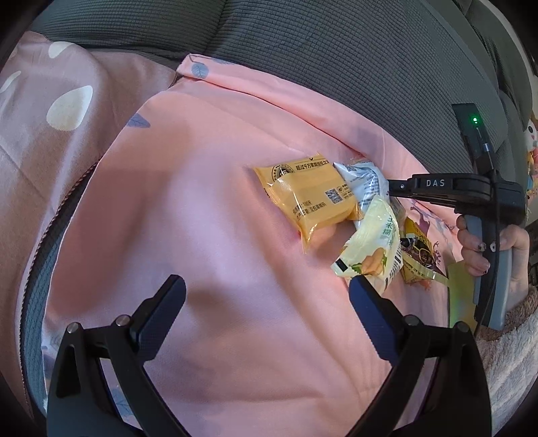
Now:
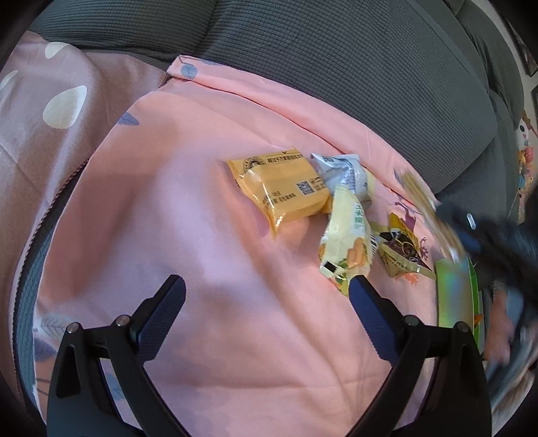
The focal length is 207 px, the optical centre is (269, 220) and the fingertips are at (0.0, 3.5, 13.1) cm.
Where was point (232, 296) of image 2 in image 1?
[247, 305]
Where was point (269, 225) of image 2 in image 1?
[300, 236]
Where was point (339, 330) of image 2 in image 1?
[357, 339]
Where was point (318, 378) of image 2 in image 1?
[335, 387]
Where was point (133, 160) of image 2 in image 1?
[145, 165]
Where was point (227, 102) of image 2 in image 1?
[241, 103]
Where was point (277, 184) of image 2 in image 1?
[307, 193]
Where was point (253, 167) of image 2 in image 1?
[282, 176]
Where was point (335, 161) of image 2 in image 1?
[358, 171]
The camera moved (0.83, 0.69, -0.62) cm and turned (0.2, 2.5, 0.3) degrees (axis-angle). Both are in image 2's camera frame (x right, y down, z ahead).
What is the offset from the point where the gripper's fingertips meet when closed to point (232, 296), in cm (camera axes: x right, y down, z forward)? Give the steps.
Same point in image 1: (247, 305)
Lens distortion: too large to triangulate
Estimated depth ~ 13.1 cm
Right of the camera ~ -2.5 cm
Down from the camera ~ 5.1 cm
From the fingertips = (right, down, depth) - fingertips = (-2.5, 5.1, 13.1) - (0.0, 3.5, 13.1) = (-2.5, 1.6, 0.0) cm
If I closed now, would that point be between the fingertips? maybe
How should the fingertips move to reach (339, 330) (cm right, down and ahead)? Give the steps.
Same point in image 1: (357, 339)
Lens distortion: too large to triangulate
Estimated depth ~ 15.7 cm
Right of the camera ~ 6.2 cm
Down from the camera ~ 9.8 cm
From the fingertips = (right, down, depth) - fingertips = (6.2, 9.8, 15.7) - (0.0, 3.5, 13.1) = (6.2, 6.3, 2.6) cm
If I closed now, would that point be between the fingertips? no
